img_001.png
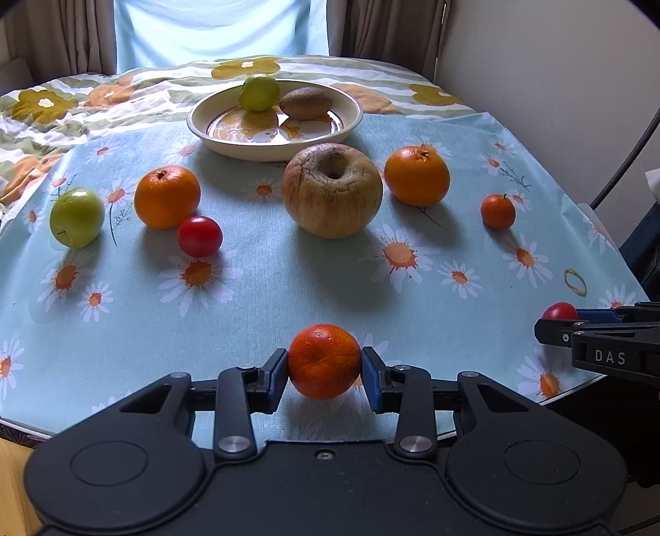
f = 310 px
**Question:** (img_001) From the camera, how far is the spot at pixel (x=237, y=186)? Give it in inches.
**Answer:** 10.5 in.

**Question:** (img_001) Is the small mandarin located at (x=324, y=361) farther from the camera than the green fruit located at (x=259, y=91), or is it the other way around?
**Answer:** The green fruit.

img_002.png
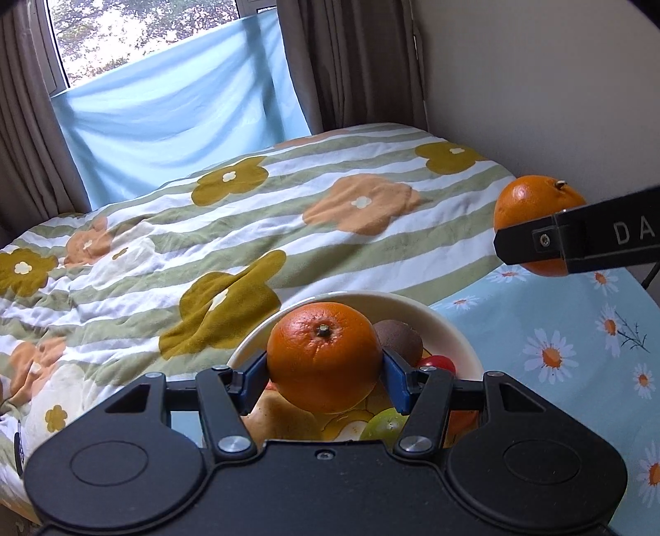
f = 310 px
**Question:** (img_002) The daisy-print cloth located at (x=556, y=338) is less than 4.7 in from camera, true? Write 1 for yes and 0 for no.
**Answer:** 0

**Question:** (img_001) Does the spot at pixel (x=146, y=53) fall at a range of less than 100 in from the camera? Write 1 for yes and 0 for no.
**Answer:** 1

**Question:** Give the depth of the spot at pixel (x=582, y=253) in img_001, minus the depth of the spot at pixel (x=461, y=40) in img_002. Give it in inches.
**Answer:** -19.5 in.

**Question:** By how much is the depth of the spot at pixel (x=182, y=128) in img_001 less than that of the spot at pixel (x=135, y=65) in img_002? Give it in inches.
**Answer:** 21.2 in.

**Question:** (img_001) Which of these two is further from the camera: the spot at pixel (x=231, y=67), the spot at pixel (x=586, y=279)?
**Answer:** The spot at pixel (x=231, y=67).

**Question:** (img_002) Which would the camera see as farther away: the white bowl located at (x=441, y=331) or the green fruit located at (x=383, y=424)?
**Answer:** The white bowl.

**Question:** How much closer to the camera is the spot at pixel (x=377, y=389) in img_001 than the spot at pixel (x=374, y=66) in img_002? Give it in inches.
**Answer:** 37.9 in.

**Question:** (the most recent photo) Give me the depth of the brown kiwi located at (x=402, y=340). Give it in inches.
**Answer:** 8.6 in.

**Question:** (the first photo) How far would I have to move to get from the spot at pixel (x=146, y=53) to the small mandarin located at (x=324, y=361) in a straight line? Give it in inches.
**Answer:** 70.4 in.

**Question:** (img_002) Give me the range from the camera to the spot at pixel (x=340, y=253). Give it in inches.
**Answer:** 23.8 in.

